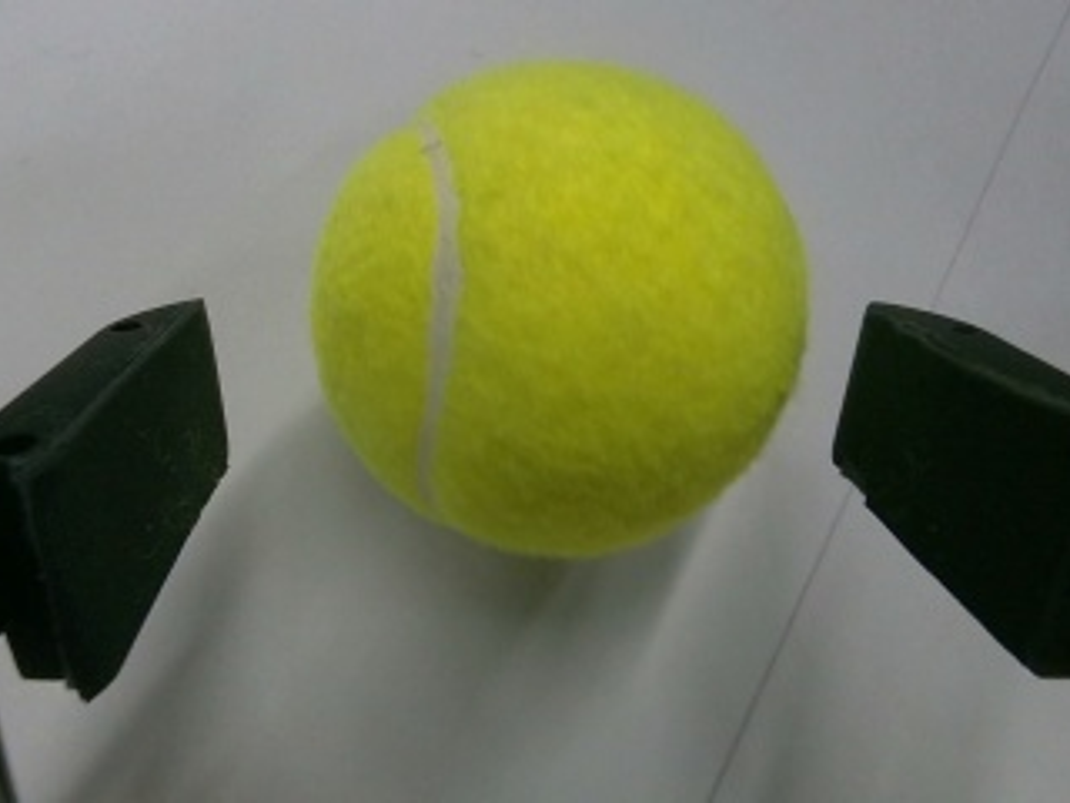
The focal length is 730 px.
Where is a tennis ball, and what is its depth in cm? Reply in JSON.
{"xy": [560, 272], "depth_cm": 7.2}
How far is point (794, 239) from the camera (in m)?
0.08
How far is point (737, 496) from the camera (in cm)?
13.5
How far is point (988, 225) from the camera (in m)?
0.18
